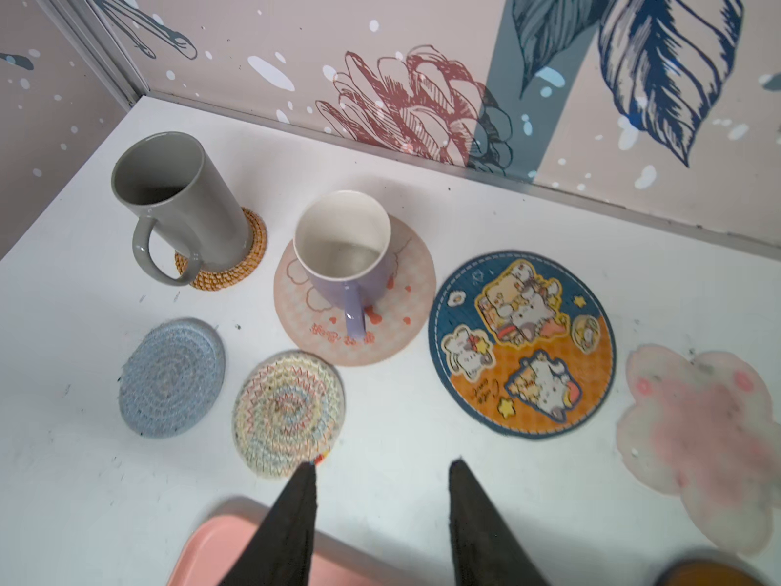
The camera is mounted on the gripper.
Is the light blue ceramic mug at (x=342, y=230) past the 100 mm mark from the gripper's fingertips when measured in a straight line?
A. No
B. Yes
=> B. Yes
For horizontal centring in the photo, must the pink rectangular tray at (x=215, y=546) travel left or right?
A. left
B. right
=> B. right
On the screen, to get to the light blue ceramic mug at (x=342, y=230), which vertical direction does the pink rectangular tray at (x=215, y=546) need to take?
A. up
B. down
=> A. up
